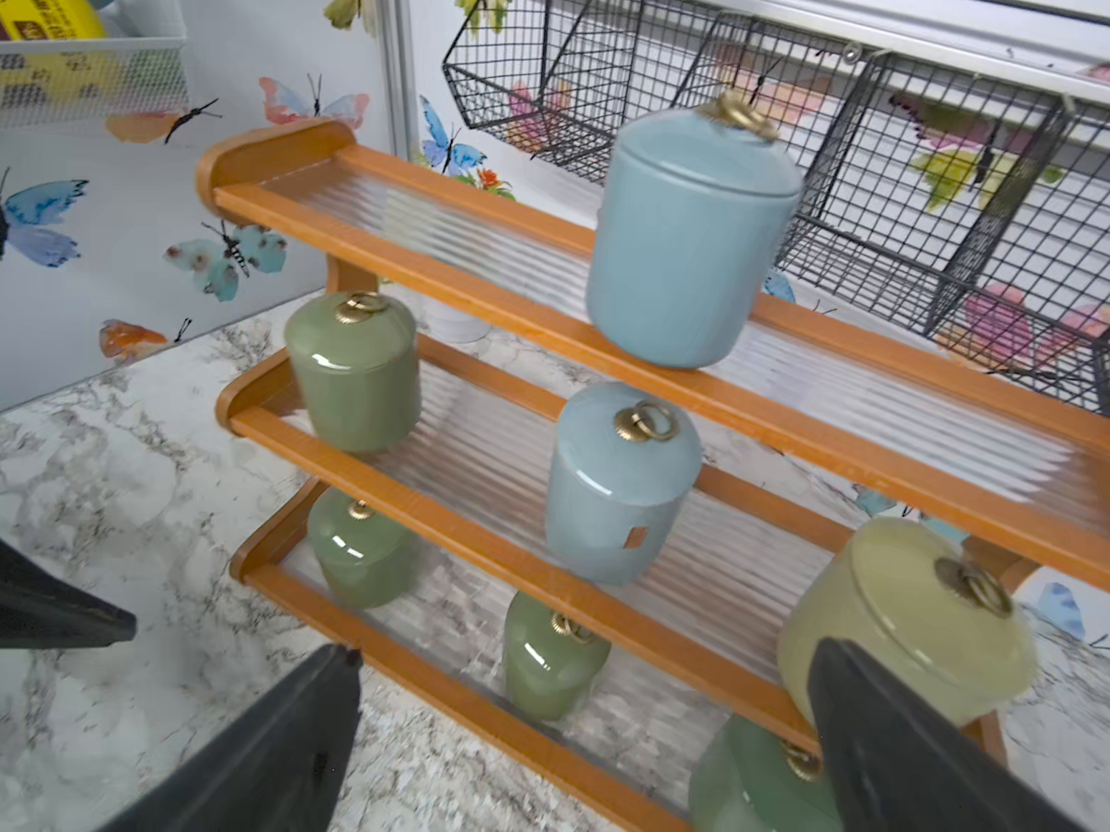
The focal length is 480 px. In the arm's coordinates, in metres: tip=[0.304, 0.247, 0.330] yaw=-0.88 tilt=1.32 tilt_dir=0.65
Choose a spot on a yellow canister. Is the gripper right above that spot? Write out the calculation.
Yellow canister: pixel (902, 620)
Going straight down, the gripper lands at: (558, 725)
Offset right in the image ≈ 0.149 m
Offset up in the image ≈ 0.058 m
Image right, in the arm's axes = (cos(yaw), sin(yaw)) = (cos(-0.88), sin(-0.88)) = (0.637, -0.771)
Image up, in the arm's axes = (-sin(yaw), cos(yaw)) = (0.771, 0.637)
Move = offset right · image right + offset up · image up = 0.149 · (0.637, -0.771) + 0.058 · (0.771, 0.637) = (0.140, -0.078) m
Goal = tip + move = (0.304, 0.247) + (0.140, -0.078) = (0.444, 0.169) m
Length of the move = √(0.140² + (-0.078)²) = 0.160 m
Lined up (within 0.02 m)? 0.160 ≥ 0.02, so no
